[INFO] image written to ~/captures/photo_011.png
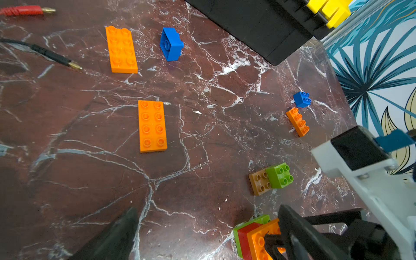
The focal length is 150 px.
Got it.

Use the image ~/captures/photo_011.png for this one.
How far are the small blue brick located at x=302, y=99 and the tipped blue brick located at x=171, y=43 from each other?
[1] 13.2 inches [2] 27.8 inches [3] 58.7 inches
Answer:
[1] 13.2 inches
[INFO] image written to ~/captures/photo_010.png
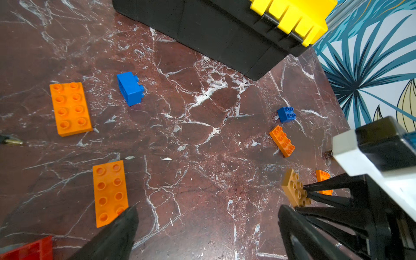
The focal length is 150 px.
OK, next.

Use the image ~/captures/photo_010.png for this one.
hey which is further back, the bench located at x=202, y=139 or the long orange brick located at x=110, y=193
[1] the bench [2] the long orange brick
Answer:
[1] the bench
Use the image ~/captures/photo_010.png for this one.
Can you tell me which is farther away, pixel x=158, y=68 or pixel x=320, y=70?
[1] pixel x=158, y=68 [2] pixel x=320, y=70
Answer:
[2] pixel x=320, y=70
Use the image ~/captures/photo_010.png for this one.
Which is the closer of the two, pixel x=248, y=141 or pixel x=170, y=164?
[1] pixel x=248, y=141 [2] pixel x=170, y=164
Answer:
[2] pixel x=170, y=164
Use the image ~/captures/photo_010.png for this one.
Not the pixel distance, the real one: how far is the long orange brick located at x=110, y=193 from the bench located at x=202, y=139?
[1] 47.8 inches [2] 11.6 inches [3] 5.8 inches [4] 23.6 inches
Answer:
[3] 5.8 inches
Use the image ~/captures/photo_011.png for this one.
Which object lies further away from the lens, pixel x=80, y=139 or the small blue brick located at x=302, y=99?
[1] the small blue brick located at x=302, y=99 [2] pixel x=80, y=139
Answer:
[1] the small blue brick located at x=302, y=99
